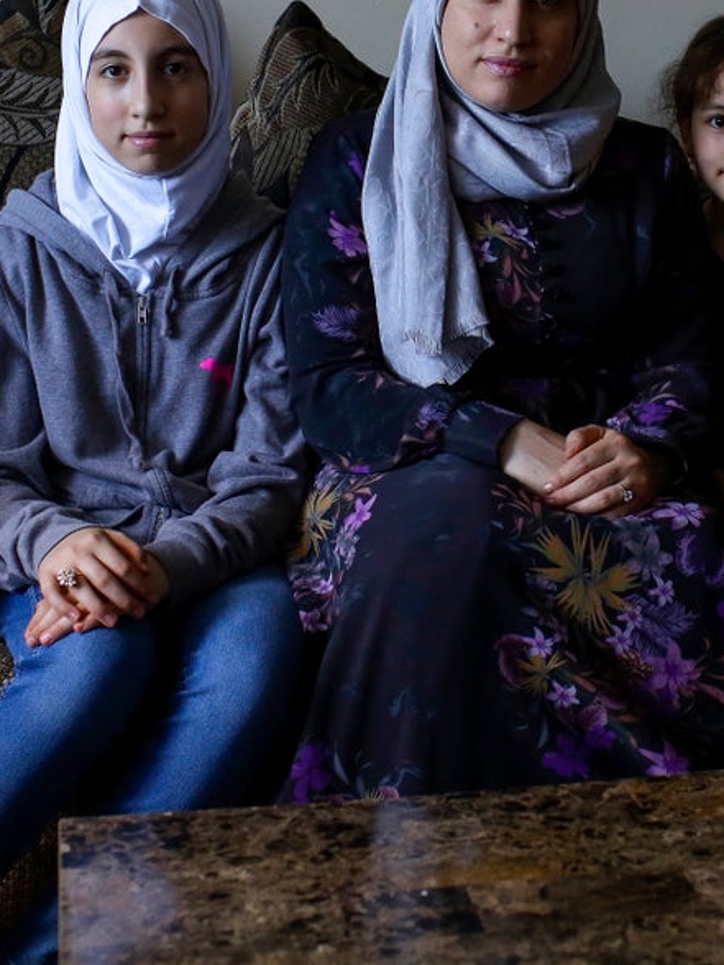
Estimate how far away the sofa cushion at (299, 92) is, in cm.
233.4
